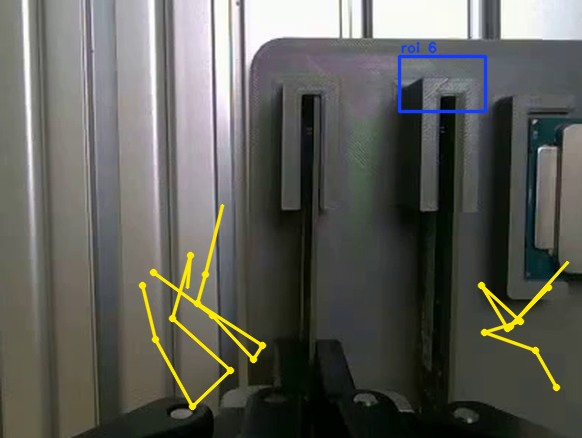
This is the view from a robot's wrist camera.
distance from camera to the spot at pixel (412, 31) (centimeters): 18
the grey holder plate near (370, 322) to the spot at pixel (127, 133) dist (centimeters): 9
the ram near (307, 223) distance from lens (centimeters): 17
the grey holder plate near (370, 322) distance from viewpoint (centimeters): 18
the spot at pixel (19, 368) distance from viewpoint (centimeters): 18
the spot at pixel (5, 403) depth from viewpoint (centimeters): 18
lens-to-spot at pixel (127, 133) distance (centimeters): 18
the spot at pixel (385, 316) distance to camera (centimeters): 18
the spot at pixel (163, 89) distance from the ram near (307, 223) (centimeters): 6
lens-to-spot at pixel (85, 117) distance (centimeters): 18
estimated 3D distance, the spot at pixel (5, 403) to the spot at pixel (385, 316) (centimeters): 12
